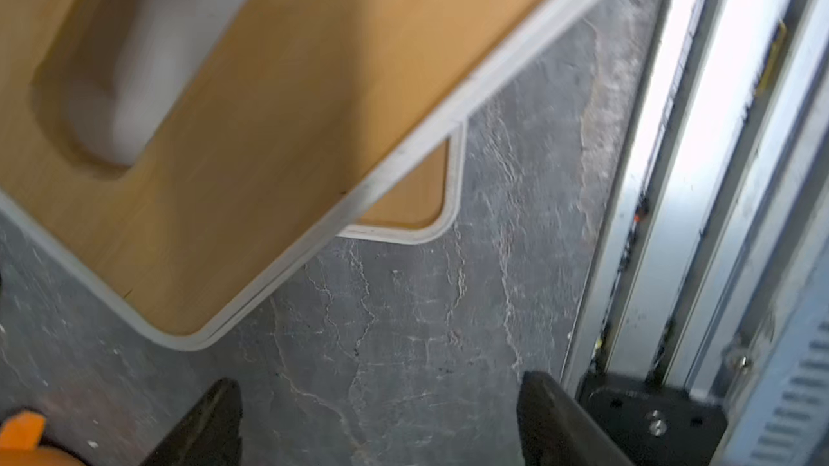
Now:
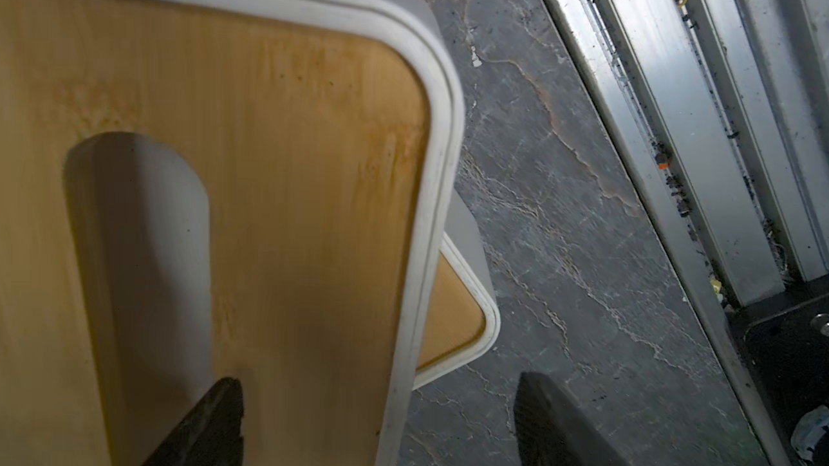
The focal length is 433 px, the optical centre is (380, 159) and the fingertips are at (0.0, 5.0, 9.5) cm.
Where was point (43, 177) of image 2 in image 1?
out of view
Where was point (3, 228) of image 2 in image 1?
out of view
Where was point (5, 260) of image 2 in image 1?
out of view
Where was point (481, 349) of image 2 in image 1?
[423, 240]
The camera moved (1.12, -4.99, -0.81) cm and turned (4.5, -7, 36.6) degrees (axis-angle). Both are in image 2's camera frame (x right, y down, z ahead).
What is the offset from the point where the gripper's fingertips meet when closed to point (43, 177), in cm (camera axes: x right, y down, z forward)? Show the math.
In image 1: out of view, so can't triangulate
Depth ≈ 9.0 cm
Right of the camera = (x - centre x) * depth / focal length = (43 - 380) * 9.0 / 433 = -7.0 cm
Down from the camera = (y - centre y) * depth / focal length = (177 - 159) * 9.0 / 433 = 0.4 cm
Offset = (right, down, depth) - fingertips = (-7.0, 0.4, 9.0) - (0.0, 5.0, 9.5) = (-7.0, -4.6, -0.5) cm
Would the fingertips close on that exact spot? no
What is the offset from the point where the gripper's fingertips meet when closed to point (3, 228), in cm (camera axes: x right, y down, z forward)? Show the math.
In image 1: out of view, so can't triangulate
Depth ≈ 9.5 cm
Right of the camera = (x - centre x) * depth / focal length = (3 - 380) * 9.5 / 433 = -8.3 cm
Down from the camera = (y - centre y) * depth / focal length = (228 - 159) * 9.5 / 433 = 1.5 cm
Offset = (right, down, depth) - fingertips = (-8.3, 1.5, 9.5) - (0.0, 5.0, 9.5) = (-8.3, -3.5, 0.0) cm
Would the fingertips close on that exact spot? no
